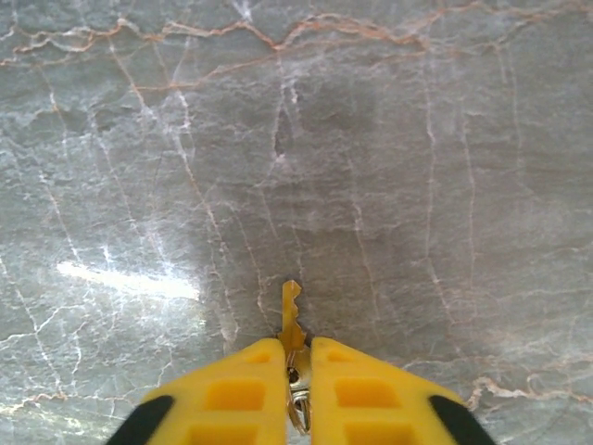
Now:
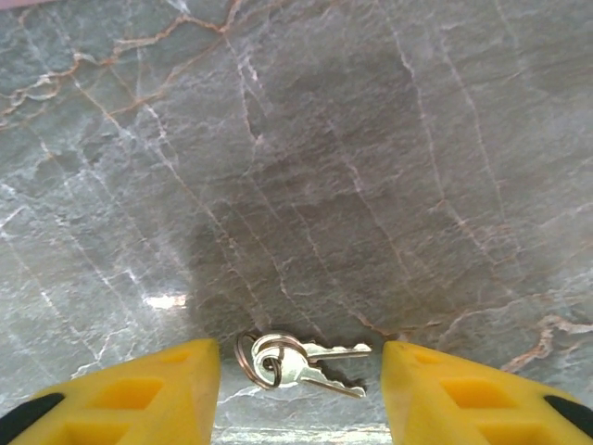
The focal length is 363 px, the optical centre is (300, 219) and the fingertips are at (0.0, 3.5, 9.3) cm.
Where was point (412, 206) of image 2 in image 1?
[399, 256]
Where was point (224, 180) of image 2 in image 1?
[234, 185]
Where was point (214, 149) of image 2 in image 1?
[234, 154]
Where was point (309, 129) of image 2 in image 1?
[330, 162]
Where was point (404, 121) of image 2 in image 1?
[414, 181]
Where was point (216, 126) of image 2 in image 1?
[242, 133]
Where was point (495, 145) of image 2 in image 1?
[481, 222]
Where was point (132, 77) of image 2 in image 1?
[173, 61]
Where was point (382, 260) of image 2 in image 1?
[358, 297]
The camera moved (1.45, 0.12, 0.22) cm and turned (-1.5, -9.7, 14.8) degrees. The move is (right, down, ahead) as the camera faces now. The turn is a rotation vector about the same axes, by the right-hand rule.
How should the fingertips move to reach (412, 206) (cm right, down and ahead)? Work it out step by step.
Match in image 1: (399, 256)
Lens distortion: small
With the camera's turn undone = (399, 256) rotated by (1.5, 9.7, -14.8) degrees = (474, 212)
Parallax in x = 474 - 412 = 62 px
Pixels from centre = 474 - 300 = 174 px
Depth = (focal length * move right - pixels from centre * move ahead) / parallax = (363 * 1.45 - 174 * 0.22) / 62 = (526.35 - 38.28) / 62 = 488.07 / 62 = 7.9 cm
Right of the camera = (x - centre x) * depth / focal length = (412 - 300) * 7.9 / 363 = 2.4 cm
Down from the camera = (y - centre y) * depth / focal length = (206 - 219) * 7.9 / 363 = -0.3 cm
From the fingertips = (right, down, depth) - fingertips = (2.4, -0.3, 7.9) - (0.0, 3.5, 9.3) = (2.4, -3.8, -1.4) cm
Is that point where the fingertips would close? no
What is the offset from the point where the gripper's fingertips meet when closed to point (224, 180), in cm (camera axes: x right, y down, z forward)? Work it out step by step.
Match in image 1: (234, 185)
Lens distortion: small
With the camera's turn undone = (234, 185) rotated by (1.5, 9.7, -14.8) degrees = (288, 186)
Parallax in x = 288 - 224 = 64 px
Pixels from centre = 288 - 300 = -12 px
Depth = (focal length * move right - pixels from centre * move ahead) / parallax = (363 * 1.45 - (-12) * 0.22) / 64 = (526.35 - (-2.64)) / 64 = 528.99 / 64 = 8.3 cm
Right of the camera = (x - centre x) * depth / focal length = (224 - 300) * 8.3 / 363 = -1.7 cm
Down from the camera = (y - centre y) * depth / focal length = (180 - 219) * 8.3 / 363 = -0.9 cm
From the fingertips = (right, down, depth) - fingertips = (-1.7, -0.9, 8.3) - (0.0, 3.5, 9.3) = (-1.7, -4.4, -1.0) cm
Is that point where the fingertips would close? no
